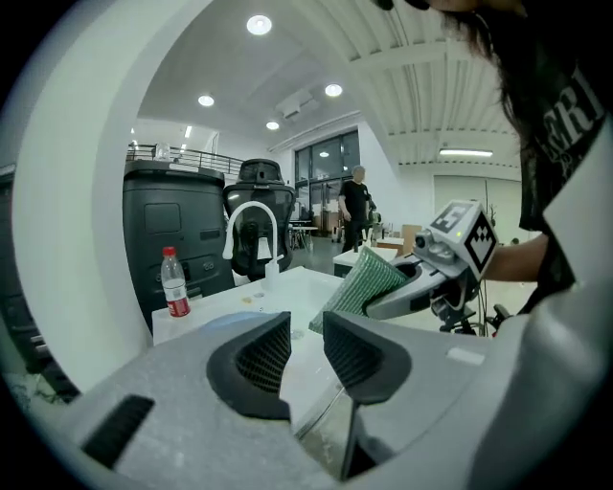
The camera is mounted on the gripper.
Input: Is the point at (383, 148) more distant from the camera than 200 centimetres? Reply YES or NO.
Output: YES.
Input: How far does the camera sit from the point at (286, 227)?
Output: Around 115.4 centimetres.
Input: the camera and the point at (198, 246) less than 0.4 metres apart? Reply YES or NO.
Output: NO.
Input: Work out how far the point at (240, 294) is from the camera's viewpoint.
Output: Around 52.6 centimetres.
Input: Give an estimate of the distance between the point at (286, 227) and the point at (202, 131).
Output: Around 653.8 centimetres.
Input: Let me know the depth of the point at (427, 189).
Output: Around 365.8 centimetres.
